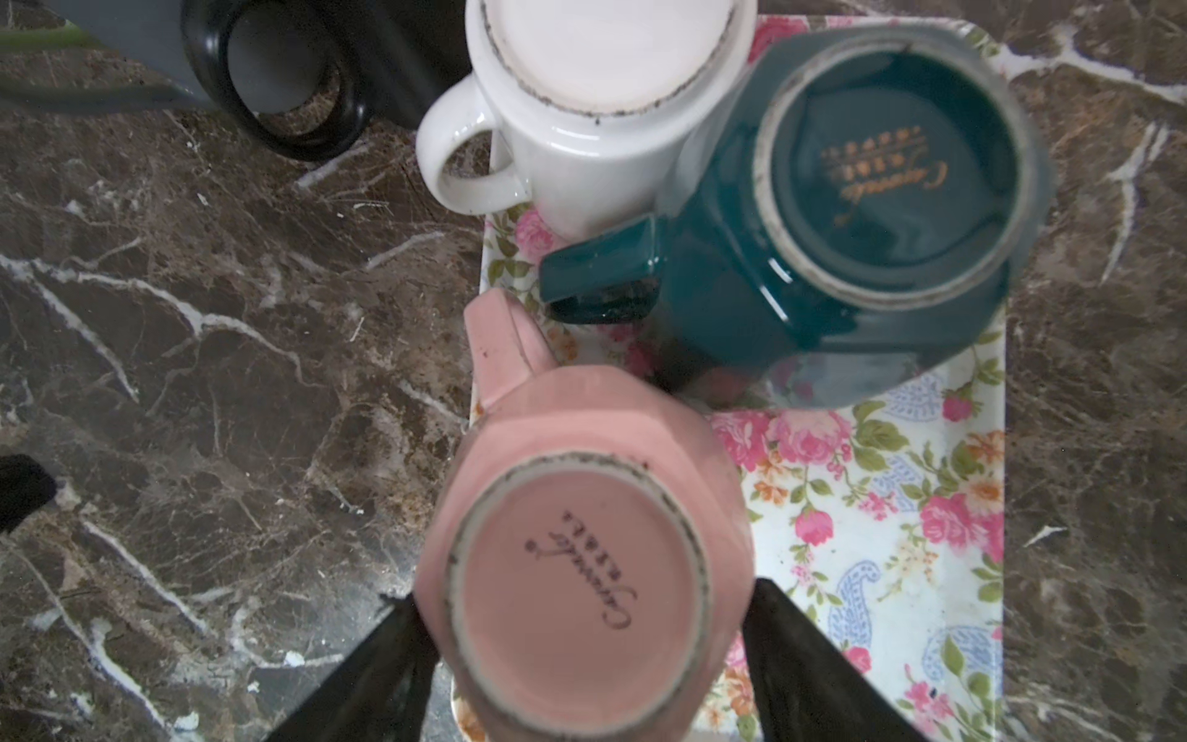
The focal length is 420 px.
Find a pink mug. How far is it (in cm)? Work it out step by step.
Location: (583, 588)
Edges: (438, 504), (753, 562)
Apparent span = √((753 - 438)² + (562 - 504)²) = 320 px
Actual span ≈ 5.9 cm
Distance = focal length · actual span / apparent span = 420 · 5.9 / 320 = 7.7 cm
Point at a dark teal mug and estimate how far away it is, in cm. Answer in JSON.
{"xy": [805, 282], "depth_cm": 7.1}
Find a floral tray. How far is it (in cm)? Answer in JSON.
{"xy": [872, 485], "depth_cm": 17.7}
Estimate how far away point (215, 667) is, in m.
0.19
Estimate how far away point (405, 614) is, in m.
0.08
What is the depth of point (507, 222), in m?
0.20
